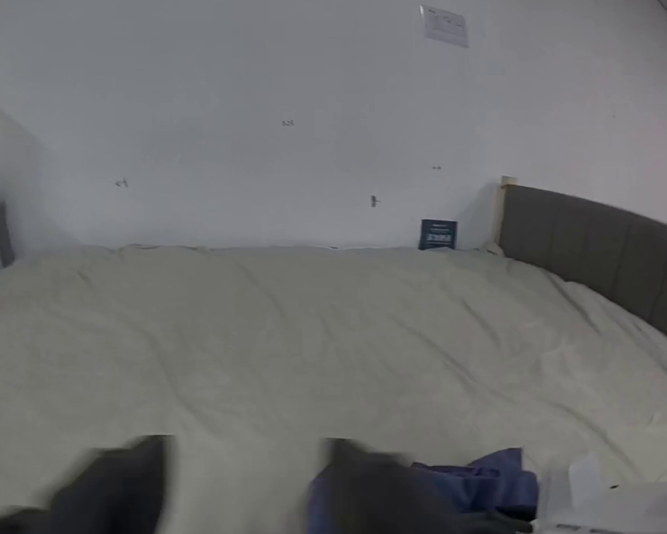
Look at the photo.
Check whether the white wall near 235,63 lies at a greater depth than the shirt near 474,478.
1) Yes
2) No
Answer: 1) Yes
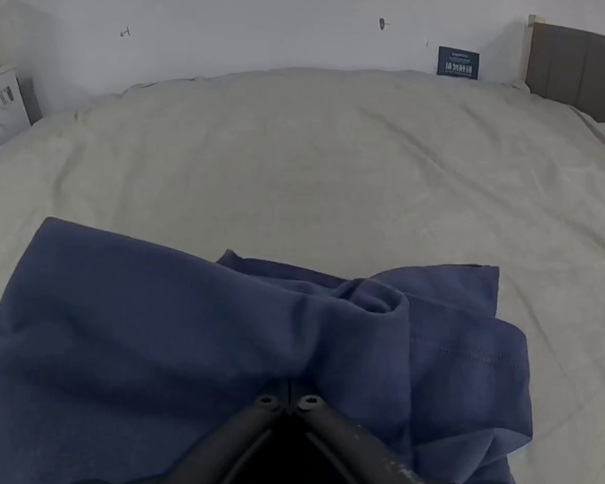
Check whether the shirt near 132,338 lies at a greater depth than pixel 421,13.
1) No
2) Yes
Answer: 1) No
